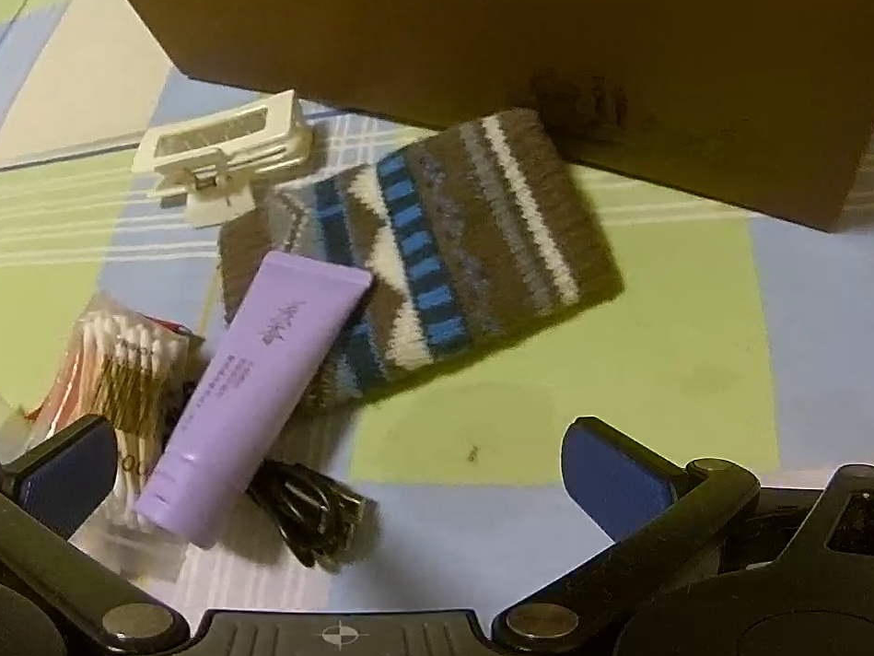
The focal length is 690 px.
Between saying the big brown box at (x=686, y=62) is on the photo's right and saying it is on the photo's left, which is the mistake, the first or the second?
the second

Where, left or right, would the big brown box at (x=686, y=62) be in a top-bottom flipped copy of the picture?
right

